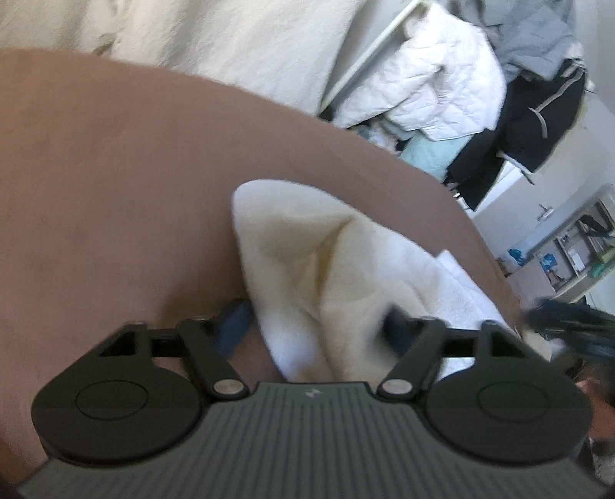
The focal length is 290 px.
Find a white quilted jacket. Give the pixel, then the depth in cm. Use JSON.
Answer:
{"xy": [423, 88], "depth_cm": 77.9}

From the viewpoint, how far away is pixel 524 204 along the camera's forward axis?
2387 millimetres

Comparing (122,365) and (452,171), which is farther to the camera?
(452,171)

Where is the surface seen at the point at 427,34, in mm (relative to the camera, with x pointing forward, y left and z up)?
(591, -328, 630)

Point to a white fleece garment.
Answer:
[330, 276]

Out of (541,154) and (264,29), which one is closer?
(264,29)

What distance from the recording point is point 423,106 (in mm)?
842

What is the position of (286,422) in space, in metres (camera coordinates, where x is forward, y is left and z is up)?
(0.054, 0.006, -0.036)

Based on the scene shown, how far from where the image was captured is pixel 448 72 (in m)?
0.698

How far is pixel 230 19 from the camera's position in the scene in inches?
13.44

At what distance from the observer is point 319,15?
395 millimetres

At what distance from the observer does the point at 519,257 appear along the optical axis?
8.291 ft

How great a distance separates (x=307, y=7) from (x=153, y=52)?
0.279 meters

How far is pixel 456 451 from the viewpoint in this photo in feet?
0.142

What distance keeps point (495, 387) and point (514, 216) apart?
3241mm

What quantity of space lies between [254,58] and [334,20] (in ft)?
0.580

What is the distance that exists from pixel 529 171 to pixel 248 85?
134.3cm

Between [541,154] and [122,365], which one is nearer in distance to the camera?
[122,365]

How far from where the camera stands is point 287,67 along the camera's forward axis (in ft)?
1.493
